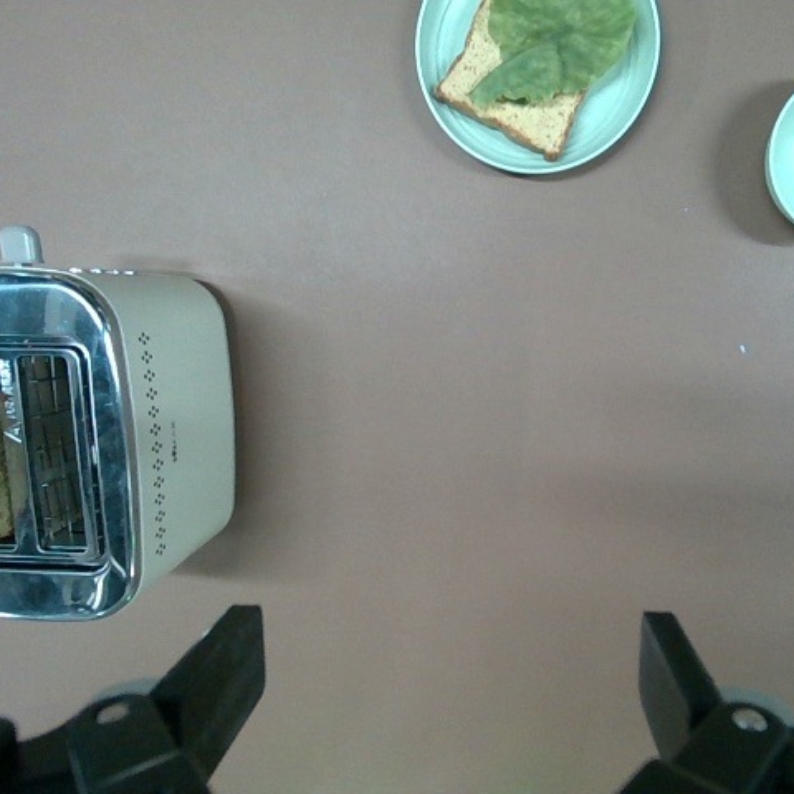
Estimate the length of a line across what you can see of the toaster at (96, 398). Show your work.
Actual span ≈ 25.5 cm
Opposite edges: (96, 268), (96, 617)
Span in the image = 617 - 268 = 349 px
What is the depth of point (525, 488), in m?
0.606
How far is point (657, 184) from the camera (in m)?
0.554
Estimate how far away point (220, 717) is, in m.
0.129
